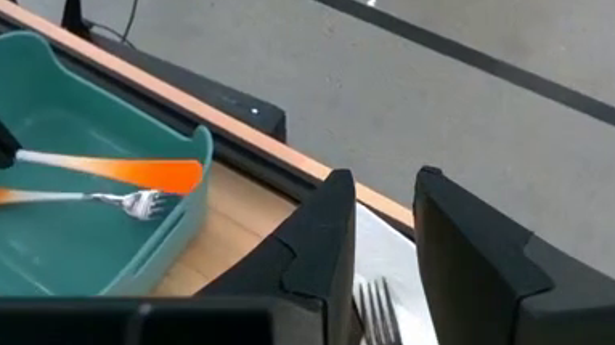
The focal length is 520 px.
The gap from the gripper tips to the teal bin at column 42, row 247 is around 34.4 centimeters.
